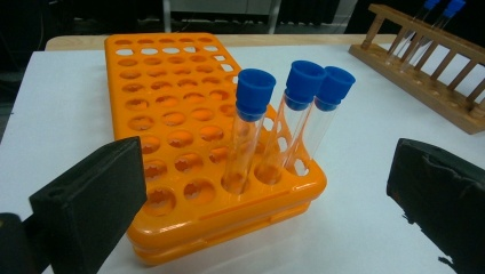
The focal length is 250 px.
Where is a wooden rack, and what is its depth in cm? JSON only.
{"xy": [456, 106], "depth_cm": 34.6}
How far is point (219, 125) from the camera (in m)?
0.19
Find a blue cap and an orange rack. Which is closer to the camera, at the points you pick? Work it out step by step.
Blue cap: pixel (256, 82), depth ≈ 10.6 cm
Orange rack: pixel (174, 70), depth ≈ 23.8 cm
Compare the depths: 10.6 < 23.8
Closer: blue cap
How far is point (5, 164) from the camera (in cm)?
19.0
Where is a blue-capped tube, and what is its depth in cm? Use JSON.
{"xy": [307, 72], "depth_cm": 11.5}
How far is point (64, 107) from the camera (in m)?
0.24
